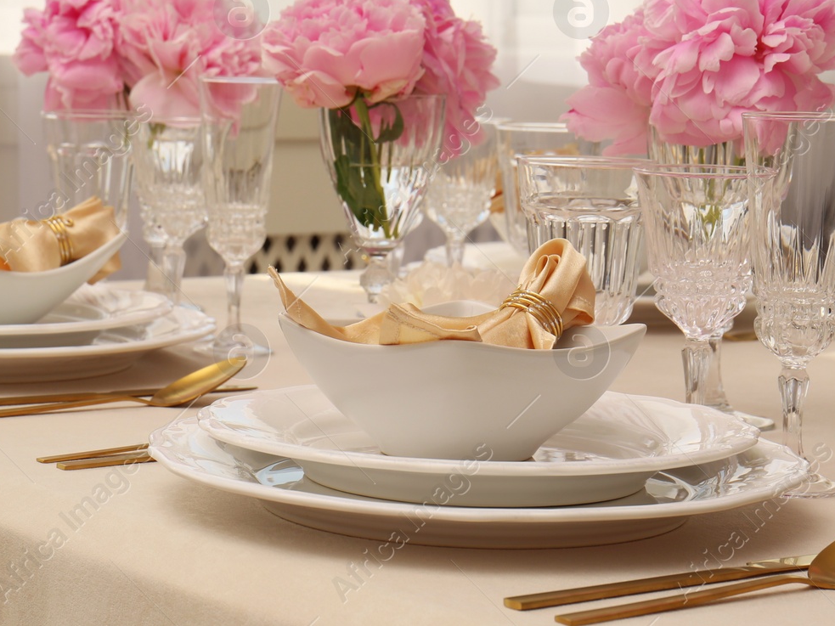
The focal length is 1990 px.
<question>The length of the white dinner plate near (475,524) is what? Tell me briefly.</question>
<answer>The longest measurement of the white dinner plate near (475,524) is around 26.4 cm.</answer>
